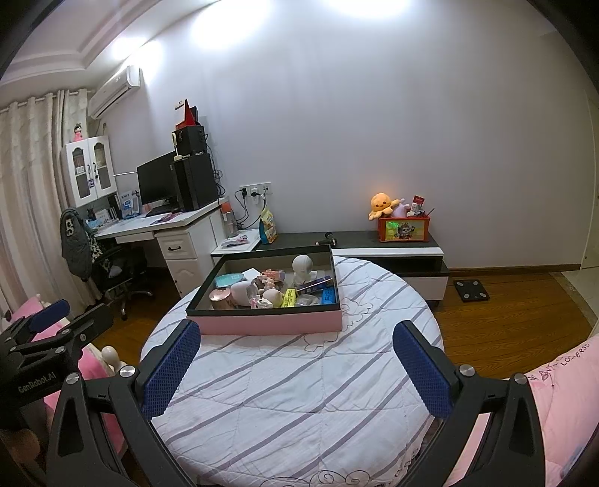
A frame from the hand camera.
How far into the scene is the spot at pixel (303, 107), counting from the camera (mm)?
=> About 1293 mm.
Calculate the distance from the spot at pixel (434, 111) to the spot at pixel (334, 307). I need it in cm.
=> Close to 153 cm.
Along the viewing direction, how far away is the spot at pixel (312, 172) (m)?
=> Depth: 1.49 m.
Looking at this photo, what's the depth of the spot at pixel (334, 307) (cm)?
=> The depth is 36 cm.
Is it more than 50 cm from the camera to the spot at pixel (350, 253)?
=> yep
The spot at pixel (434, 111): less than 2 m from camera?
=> yep
